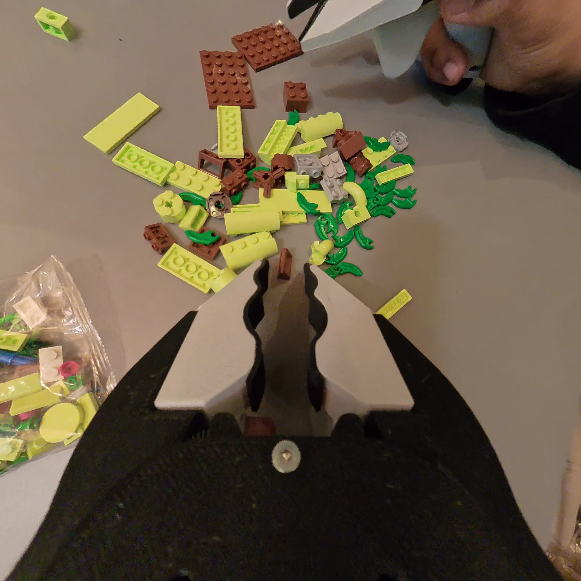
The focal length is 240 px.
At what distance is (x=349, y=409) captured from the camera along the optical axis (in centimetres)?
6.7

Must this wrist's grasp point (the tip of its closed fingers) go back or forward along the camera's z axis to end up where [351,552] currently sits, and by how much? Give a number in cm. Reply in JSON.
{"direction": "back", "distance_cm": 11.4}

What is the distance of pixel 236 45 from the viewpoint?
0.186 meters

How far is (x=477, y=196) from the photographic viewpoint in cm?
19.6

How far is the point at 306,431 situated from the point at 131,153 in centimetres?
19.5

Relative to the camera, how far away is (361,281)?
0.163 metres

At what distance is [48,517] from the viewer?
0.046 metres

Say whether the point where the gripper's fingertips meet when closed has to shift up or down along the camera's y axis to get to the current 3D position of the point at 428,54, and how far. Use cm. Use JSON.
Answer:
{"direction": "up", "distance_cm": 16.3}

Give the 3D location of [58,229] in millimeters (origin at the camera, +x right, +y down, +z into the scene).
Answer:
(-131, -34, 137)

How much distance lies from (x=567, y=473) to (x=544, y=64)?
27.3 cm

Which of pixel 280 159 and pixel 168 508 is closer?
pixel 168 508

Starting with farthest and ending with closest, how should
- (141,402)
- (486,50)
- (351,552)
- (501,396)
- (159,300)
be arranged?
(486,50), (501,396), (159,300), (141,402), (351,552)

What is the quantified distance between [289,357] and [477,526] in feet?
0.351

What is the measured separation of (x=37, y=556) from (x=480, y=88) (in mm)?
373

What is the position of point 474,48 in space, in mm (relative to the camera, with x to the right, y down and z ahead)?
(136, -178, 179)

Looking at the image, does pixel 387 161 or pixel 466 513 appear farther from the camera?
pixel 387 161

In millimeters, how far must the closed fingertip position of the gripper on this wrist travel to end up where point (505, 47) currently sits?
210

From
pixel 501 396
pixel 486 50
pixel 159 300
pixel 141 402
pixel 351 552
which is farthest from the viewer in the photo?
pixel 486 50

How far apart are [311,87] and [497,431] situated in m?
0.277

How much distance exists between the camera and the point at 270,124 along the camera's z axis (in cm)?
17.8

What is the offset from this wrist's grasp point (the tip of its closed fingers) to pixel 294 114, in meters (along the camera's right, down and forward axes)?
(0.003, -0.115, 0.027)

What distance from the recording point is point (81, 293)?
0.132 meters

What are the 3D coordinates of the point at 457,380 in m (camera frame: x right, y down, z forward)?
(0.108, 0.058, 0.158)

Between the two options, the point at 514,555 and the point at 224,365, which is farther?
the point at 224,365

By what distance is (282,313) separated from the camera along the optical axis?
0.488 feet

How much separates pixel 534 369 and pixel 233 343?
211 mm

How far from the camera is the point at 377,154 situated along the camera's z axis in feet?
0.603
